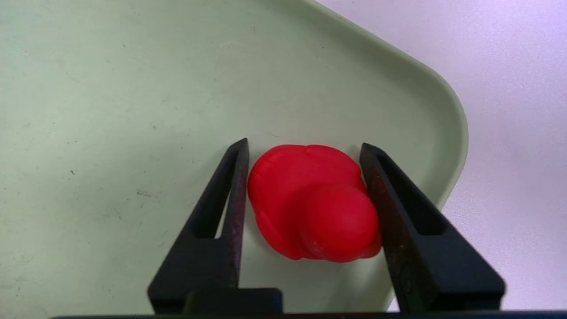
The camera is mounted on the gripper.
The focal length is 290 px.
> Ranking the pale green tray at (x=398, y=88) and pixel (x=199, y=231) by distance from the camera, which comes out farther?
pale green tray at (x=398, y=88)
> For this image, determine the depth of the red rubber toy. Use centimeters. Digits only.
10.4
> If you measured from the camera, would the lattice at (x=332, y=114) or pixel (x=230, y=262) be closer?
Not found
